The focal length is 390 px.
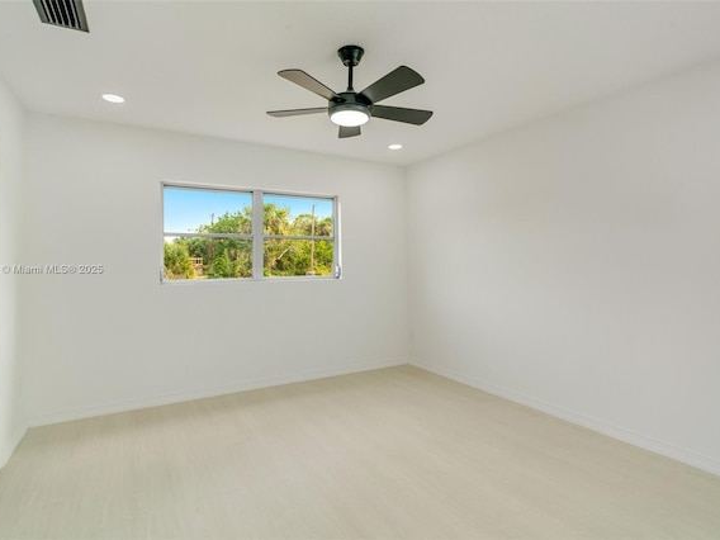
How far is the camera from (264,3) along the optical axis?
1.90m

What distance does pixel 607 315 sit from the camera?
312 cm

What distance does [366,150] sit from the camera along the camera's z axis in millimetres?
4396

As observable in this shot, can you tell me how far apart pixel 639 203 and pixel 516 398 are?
2026 millimetres

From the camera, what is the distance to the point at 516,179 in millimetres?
3805

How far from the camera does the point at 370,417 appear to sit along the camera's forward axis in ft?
11.2

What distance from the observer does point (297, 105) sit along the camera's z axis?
3.07 meters

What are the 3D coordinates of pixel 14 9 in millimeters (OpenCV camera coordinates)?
(-1743, -1314, 1885)

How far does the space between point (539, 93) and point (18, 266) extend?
169 inches

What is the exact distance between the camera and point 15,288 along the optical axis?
9.48 feet

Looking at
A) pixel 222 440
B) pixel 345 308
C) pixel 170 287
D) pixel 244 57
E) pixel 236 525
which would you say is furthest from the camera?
pixel 345 308

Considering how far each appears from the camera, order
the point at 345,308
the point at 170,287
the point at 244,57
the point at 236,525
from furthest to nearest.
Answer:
1. the point at 345,308
2. the point at 170,287
3. the point at 244,57
4. the point at 236,525

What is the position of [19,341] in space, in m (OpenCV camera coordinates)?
(-2.71, 0.57, 2.98)

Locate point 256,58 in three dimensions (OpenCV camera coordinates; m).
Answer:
(-0.65, -1.32, 2.39)

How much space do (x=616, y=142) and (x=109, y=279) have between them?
4.37 metres

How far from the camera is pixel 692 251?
2.67 meters

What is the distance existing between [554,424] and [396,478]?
166 centimetres

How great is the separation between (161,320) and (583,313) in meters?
3.78

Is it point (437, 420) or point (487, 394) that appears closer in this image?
point (437, 420)

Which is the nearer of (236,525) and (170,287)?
(236,525)

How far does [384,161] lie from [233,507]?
13.2ft

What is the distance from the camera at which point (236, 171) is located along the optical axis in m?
4.01

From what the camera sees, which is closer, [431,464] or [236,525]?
[236,525]
